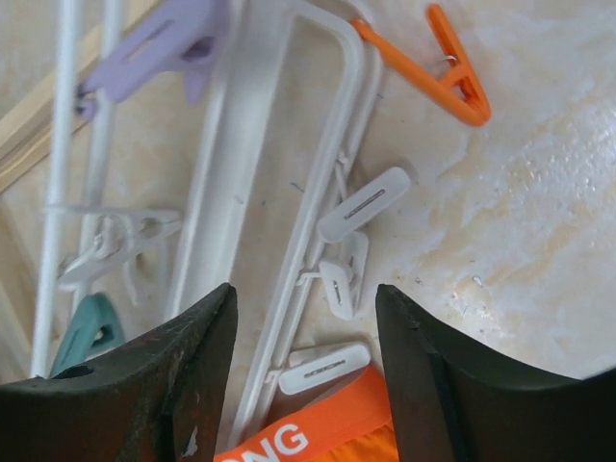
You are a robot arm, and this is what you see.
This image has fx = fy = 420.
Looking at this photo directly, which side of the picture is the lilac clothespin at x=176, y=40 on, right or left?
Options: left | right
Answer: left
If you had to point to where the lilac clothespin at x=176, y=40 isn't, would you point left or right of centre?
Options: left | right
Answer: right
